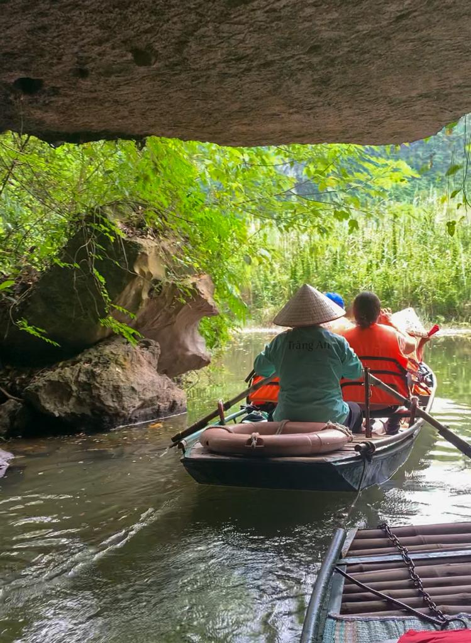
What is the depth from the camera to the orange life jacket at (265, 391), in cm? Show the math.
Edge pixels: (248, 395), (278, 395)
True size parallel to the image plane ≈ 29.9 cm
Size in pixels = 278 - 248 = 30 px
Focal length ≈ 610 px
Depth = focal length · true size / size in pixels = 610 · 29.9 / 30 = 608.0 cm
